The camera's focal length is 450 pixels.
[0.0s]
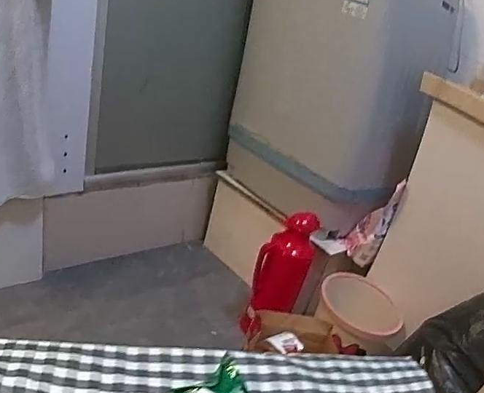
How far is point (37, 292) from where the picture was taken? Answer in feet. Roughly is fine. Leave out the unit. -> 4
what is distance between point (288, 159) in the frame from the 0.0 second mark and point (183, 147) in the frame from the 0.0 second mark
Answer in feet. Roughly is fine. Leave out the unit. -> 1
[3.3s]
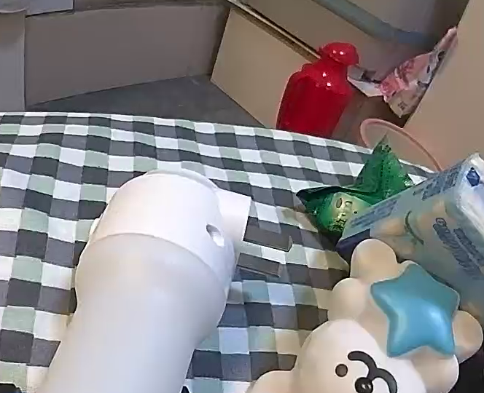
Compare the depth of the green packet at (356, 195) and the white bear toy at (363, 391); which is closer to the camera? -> white bear toy
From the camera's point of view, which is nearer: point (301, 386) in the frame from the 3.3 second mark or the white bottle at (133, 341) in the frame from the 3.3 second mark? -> white bottle at (133, 341) in the frame from the 3.3 second mark
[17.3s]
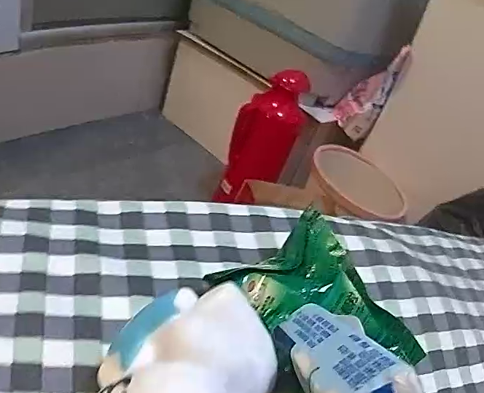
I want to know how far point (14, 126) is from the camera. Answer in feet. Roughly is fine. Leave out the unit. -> 3
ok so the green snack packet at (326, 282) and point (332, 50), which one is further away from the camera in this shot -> point (332, 50)
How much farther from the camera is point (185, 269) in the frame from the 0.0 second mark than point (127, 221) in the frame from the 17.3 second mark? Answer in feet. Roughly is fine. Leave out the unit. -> 4
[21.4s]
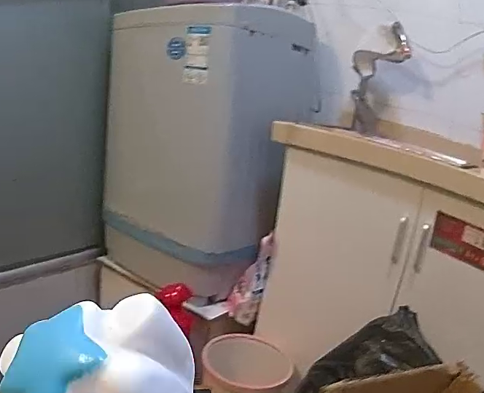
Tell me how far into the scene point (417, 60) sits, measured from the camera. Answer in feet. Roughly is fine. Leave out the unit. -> 4
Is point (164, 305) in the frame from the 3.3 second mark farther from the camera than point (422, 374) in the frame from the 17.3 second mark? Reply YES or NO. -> NO
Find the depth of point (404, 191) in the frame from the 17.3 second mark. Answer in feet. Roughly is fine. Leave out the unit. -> 3
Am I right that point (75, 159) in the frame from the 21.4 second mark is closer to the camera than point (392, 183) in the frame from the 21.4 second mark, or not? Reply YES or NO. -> NO
